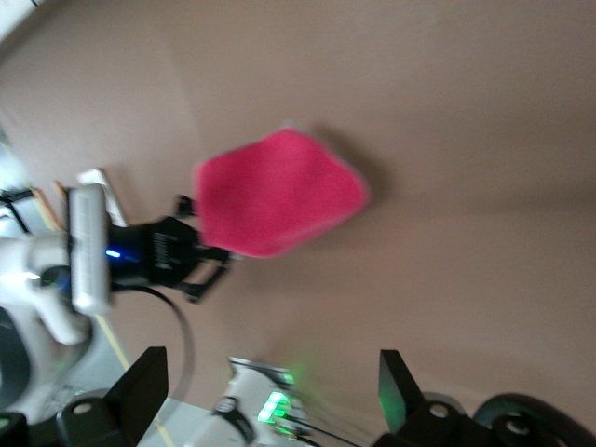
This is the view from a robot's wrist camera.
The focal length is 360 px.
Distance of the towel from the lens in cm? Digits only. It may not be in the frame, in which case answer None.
50.2
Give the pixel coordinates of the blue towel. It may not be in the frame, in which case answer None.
None
